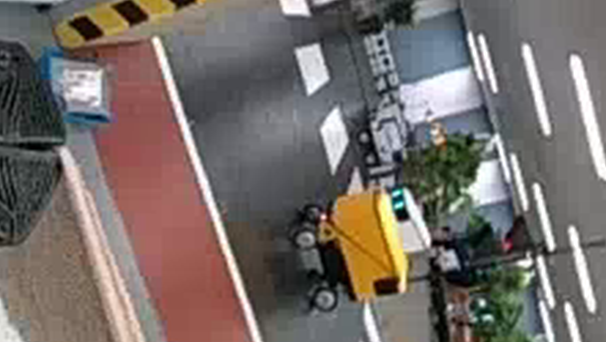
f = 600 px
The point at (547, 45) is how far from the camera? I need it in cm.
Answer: 712.3 centimetres
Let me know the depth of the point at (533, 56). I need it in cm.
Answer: 807.0 centimetres
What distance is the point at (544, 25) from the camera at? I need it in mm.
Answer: 6925 millimetres
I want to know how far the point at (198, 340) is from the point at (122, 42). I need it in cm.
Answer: 135.3 centimetres
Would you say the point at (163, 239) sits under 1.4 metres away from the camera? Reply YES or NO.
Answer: NO
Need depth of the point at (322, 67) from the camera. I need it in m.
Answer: 8.178 metres
